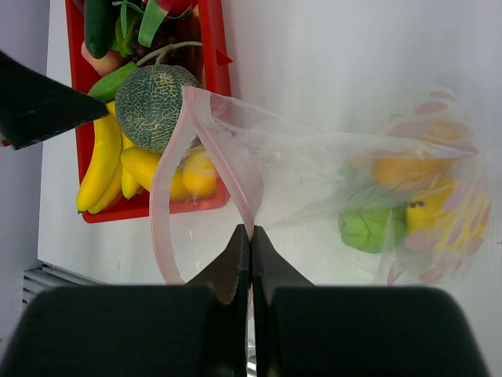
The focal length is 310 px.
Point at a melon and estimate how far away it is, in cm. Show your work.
Pixel: (149, 98)
Endpoints: (130, 139), (170, 66)
Size in the image = √((170 − 130)² + (139 − 66)²) = 83 px
Physical size ≈ 10.2 cm
Distance from the camera = focal length × physical size ÷ size in the image = 310 × 10.2 ÷ 83 = 38.1 cm
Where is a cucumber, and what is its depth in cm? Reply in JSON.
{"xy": [100, 13], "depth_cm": 46.0}
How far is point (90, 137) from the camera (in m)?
0.52
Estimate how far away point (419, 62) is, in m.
0.36
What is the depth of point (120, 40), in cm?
48.7
